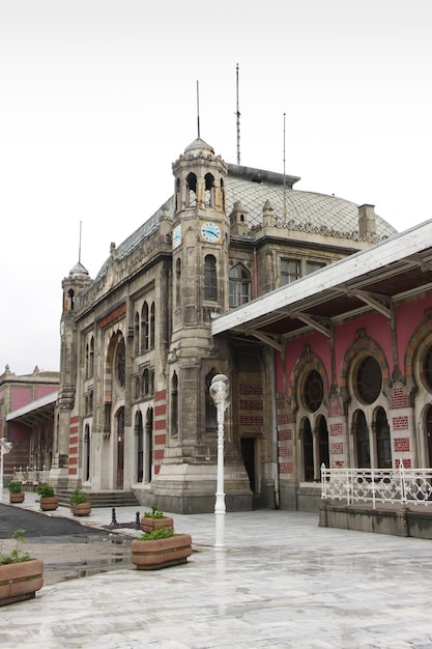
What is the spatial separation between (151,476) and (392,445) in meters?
12.1

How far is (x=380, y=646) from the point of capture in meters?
6.21

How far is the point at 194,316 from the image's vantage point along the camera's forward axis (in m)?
24.6

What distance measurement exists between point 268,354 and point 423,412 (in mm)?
8225

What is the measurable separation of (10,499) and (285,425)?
1547 cm

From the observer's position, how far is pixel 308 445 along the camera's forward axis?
933 inches

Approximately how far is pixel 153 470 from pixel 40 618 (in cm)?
1926

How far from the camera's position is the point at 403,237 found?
1606 cm

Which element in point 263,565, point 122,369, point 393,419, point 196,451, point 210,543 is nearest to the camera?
point 263,565

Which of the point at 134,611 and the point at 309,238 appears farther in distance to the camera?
the point at 309,238

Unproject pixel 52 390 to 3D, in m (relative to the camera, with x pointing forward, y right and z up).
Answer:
(67.31, -16.03, -6.44)

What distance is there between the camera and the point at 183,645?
20.7ft

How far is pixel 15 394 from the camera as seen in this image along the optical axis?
6525 cm

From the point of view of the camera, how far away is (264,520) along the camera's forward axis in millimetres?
19875

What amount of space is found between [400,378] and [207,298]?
861 cm

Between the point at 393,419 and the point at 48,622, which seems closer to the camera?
the point at 48,622

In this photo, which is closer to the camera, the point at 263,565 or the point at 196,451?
the point at 263,565

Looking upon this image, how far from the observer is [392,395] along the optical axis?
19125mm

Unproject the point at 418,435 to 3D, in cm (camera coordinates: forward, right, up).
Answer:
(1836, 540, -298)

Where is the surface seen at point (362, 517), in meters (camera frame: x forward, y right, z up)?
(16.12, 3.43, -4.53)

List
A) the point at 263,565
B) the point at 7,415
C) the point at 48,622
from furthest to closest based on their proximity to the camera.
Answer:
the point at 7,415 > the point at 263,565 > the point at 48,622

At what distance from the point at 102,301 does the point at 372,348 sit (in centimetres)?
1833

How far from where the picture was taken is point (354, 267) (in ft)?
57.5
